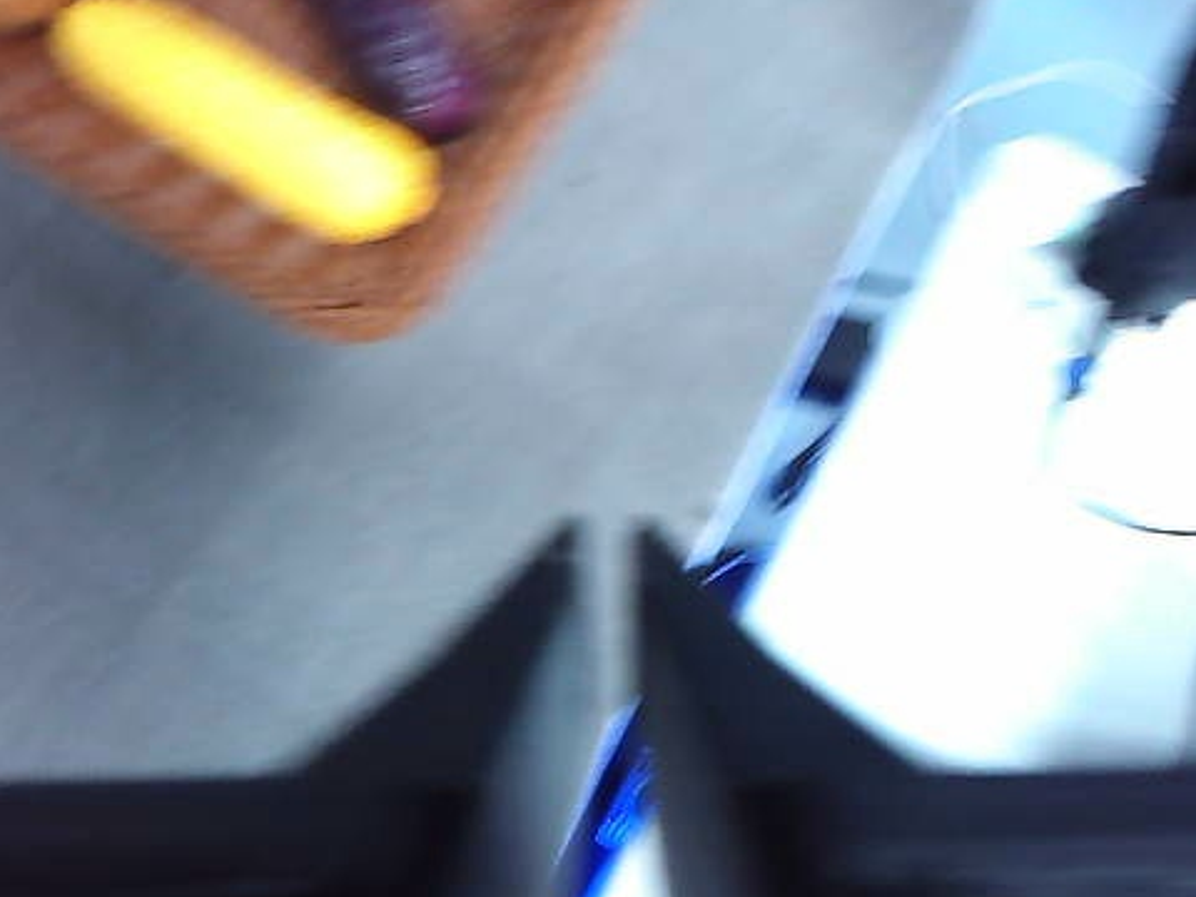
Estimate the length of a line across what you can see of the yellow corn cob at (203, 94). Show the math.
Real size ~ 14.0 cm
Endpoints: (59, 15), (423, 216)
Apparent size = sqrt((423 - 59)**2 + (216 - 15)**2) = 416 px
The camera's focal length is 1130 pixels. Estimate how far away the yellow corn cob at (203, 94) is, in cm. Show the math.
Depth = focal length * real size / apparent size = 1130 * 14.0 / 416 = 38.0 cm
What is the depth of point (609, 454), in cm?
48.3
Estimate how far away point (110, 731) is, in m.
0.421
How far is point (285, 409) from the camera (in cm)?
46.9
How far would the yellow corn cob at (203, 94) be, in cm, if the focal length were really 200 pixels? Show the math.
Depth = focal length * real size / apparent size = 200 * 14.0 / 416 = 6.7 cm
